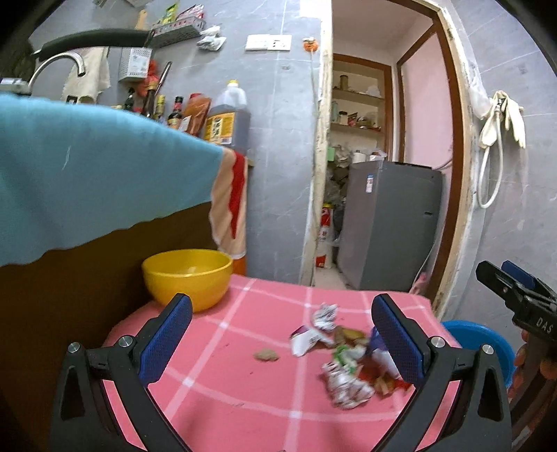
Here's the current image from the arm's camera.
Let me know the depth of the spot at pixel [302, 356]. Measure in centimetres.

22.2 cm

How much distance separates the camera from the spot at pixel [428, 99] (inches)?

40.9 in

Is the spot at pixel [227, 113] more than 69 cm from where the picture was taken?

nope

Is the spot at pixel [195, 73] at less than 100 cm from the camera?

yep

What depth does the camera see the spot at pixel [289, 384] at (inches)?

6.9 in

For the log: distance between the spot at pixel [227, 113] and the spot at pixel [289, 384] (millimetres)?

597 mm

